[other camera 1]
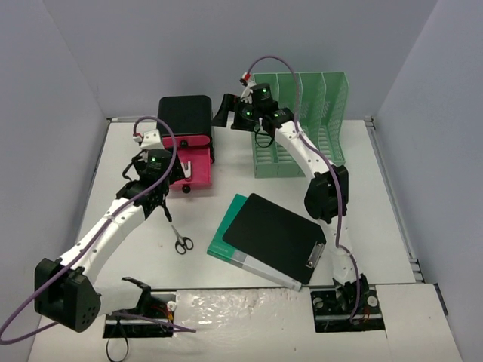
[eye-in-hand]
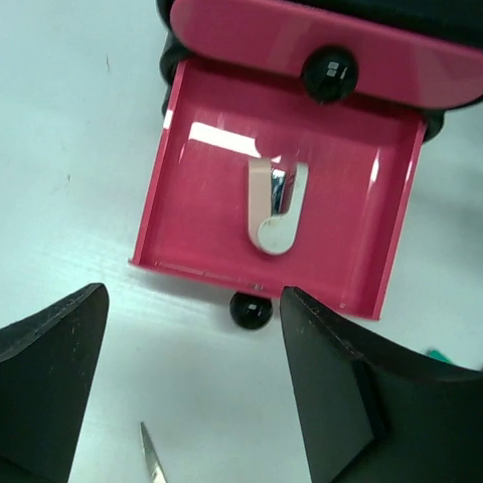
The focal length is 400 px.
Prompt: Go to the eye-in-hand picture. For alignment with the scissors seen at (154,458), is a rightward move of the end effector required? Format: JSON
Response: {"value": false}

